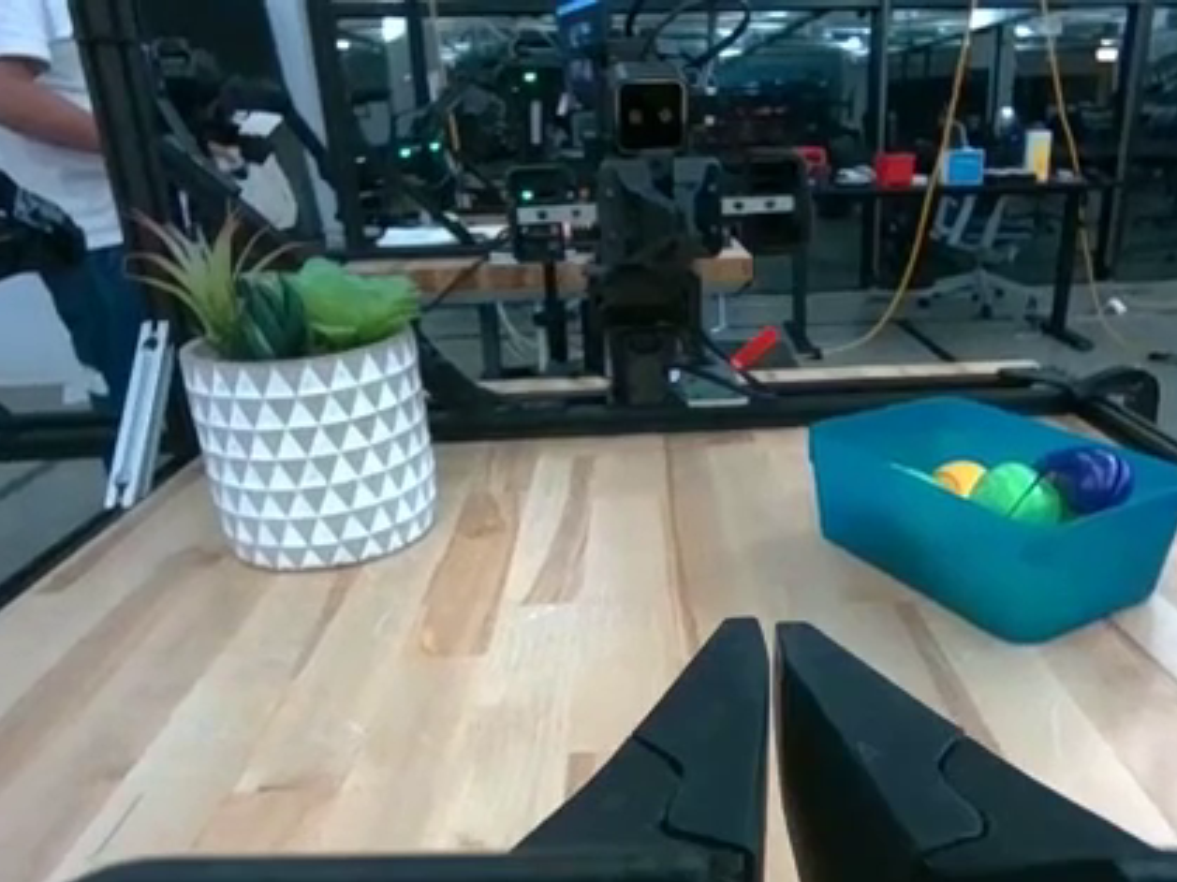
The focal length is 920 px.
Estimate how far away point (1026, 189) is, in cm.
396.2
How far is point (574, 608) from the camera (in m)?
0.485
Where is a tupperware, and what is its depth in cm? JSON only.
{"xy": [1004, 574], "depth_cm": 43.1}
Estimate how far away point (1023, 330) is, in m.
4.859
